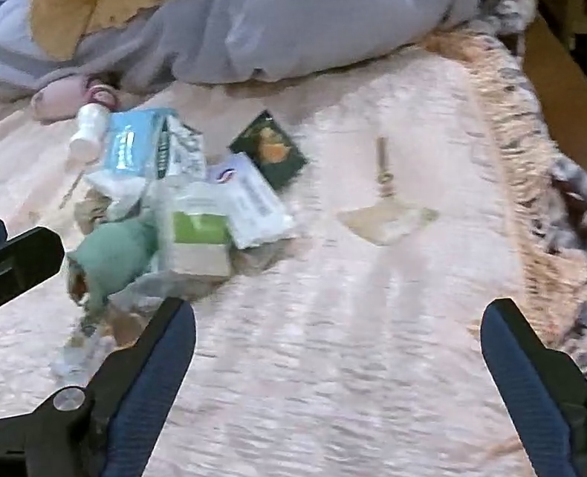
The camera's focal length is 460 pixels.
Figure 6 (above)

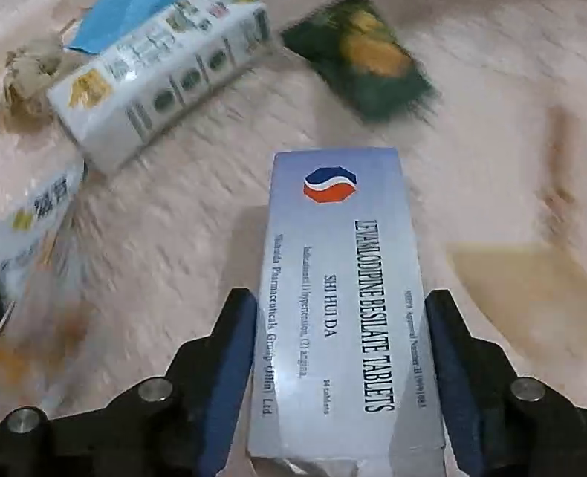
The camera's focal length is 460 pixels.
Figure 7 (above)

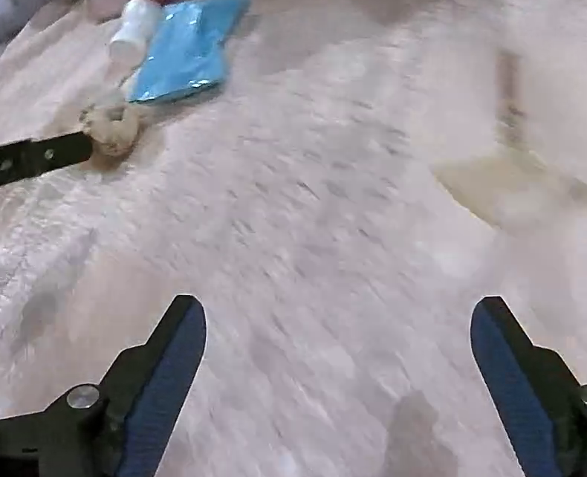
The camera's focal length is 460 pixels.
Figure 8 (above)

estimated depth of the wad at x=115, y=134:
33.3 cm
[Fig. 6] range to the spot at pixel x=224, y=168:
40.4 cm
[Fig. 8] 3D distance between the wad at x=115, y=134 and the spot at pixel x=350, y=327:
24.8 cm
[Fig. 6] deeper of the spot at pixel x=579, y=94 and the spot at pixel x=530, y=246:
the spot at pixel x=579, y=94
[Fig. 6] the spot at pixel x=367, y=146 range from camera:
37.0 cm
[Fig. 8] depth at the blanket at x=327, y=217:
22.5 cm
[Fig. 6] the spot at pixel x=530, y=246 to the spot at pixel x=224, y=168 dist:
26.3 cm
